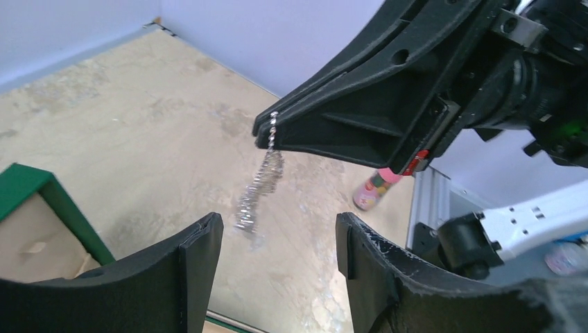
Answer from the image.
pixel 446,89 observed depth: 15.3 centimetres
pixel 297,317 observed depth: 41.0 centimetres
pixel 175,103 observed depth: 57.4 centimetres
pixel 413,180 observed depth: 69.8 centimetres
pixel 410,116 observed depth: 16.3 centimetres
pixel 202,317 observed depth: 11.7 centimetres
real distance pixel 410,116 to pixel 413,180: 57.7 centimetres
